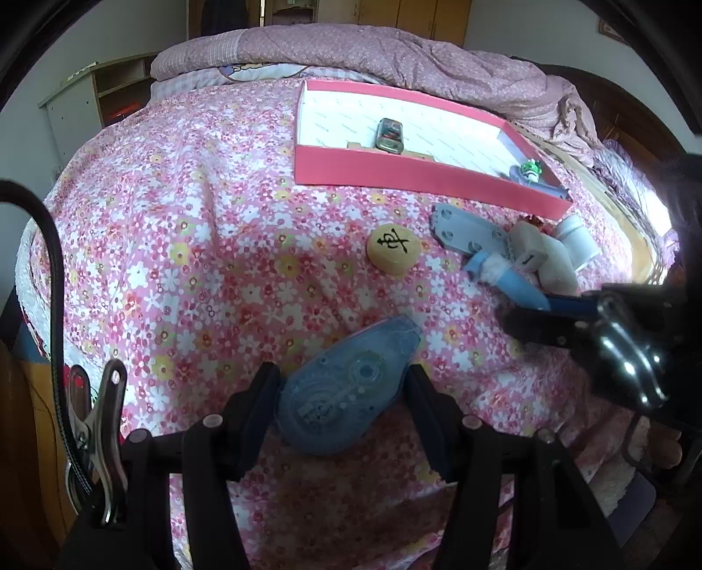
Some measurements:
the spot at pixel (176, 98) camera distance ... 34.7 cm
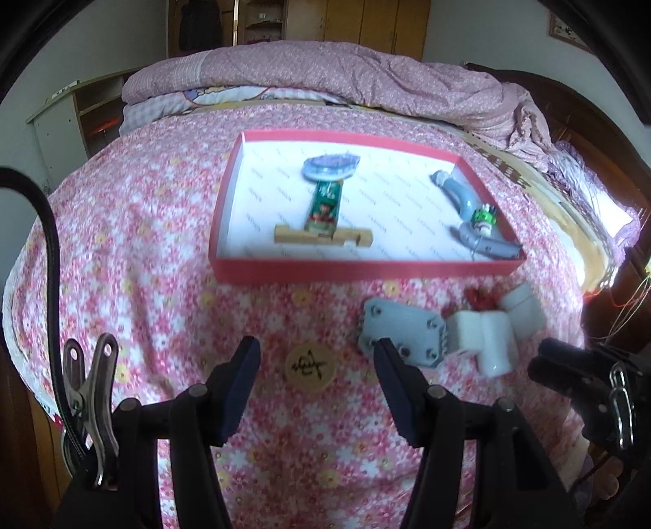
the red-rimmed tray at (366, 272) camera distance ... 16.8 cm
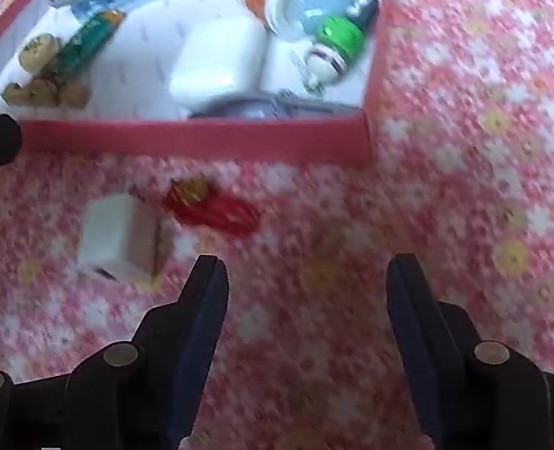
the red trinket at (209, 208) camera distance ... 18.2 cm
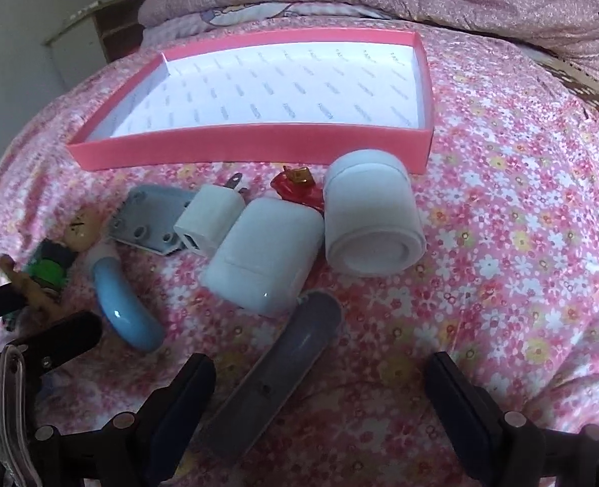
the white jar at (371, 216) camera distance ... 11.5 cm
